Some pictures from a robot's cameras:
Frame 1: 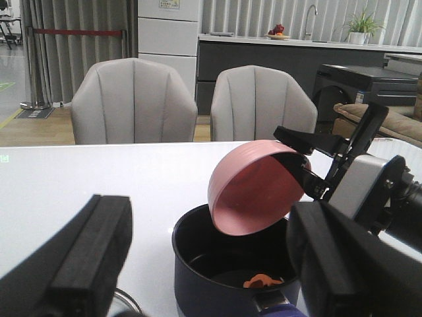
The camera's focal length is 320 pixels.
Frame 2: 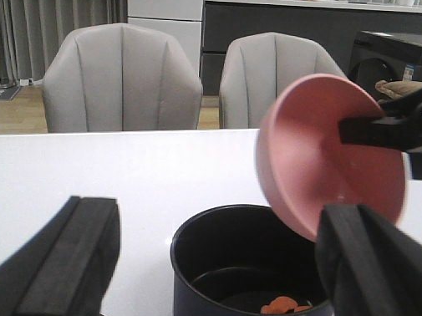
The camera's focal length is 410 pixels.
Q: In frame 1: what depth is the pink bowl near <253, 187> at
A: about 41.9 centimeters
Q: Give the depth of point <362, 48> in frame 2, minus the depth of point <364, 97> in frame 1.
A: 33.9 centimeters
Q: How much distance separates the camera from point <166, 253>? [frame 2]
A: about 53.2 centimeters
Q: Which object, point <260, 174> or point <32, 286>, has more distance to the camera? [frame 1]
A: point <260, 174>
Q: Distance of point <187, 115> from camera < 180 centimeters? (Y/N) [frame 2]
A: Y
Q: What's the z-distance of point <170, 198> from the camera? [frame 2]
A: about 66.3 centimeters
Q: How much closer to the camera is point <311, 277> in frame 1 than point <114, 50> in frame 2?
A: 122.8 centimeters
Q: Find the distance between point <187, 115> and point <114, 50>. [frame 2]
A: about 31.6 centimeters
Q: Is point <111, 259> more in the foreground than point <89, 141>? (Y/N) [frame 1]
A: Y
